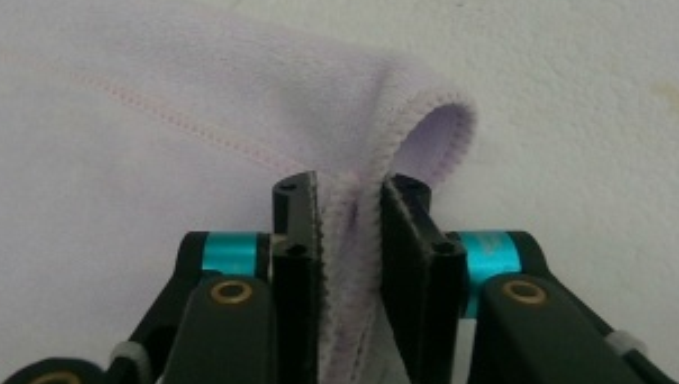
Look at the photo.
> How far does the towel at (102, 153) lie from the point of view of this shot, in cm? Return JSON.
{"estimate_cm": 12.2}
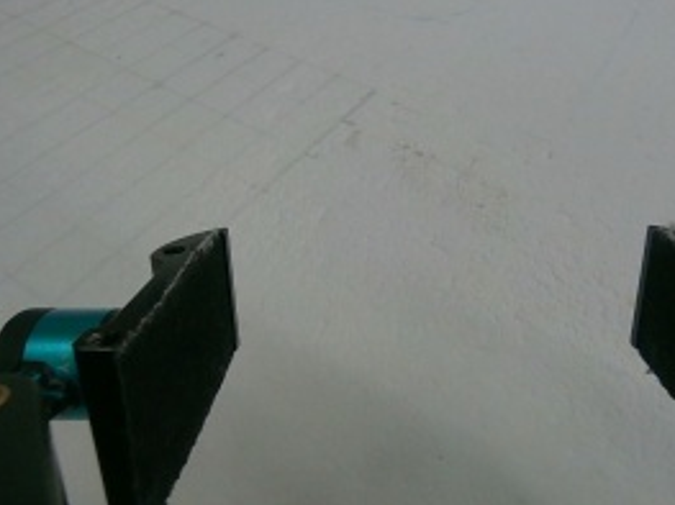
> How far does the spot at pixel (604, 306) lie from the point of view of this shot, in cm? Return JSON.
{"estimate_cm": 16.1}
